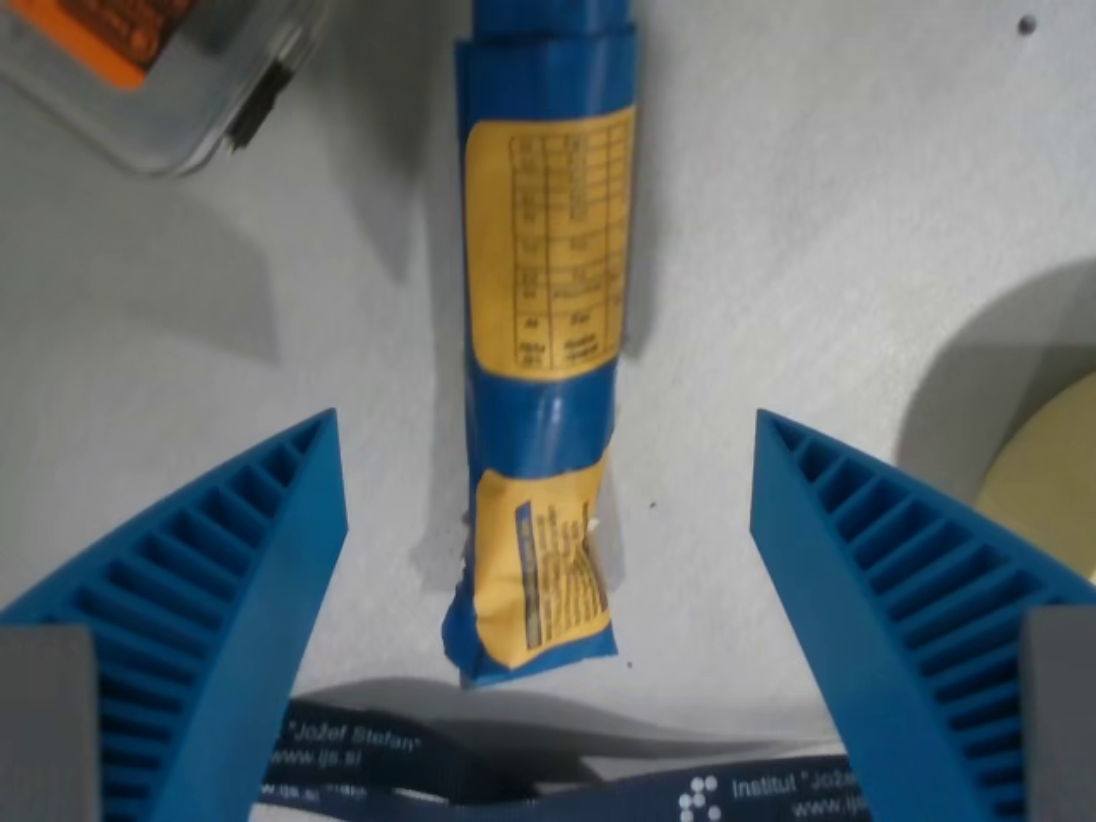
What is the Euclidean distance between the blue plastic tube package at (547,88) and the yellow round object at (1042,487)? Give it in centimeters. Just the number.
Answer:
14.4
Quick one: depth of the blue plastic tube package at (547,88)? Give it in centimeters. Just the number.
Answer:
17.8
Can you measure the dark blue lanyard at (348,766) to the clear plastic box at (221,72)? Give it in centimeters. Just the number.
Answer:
16.9
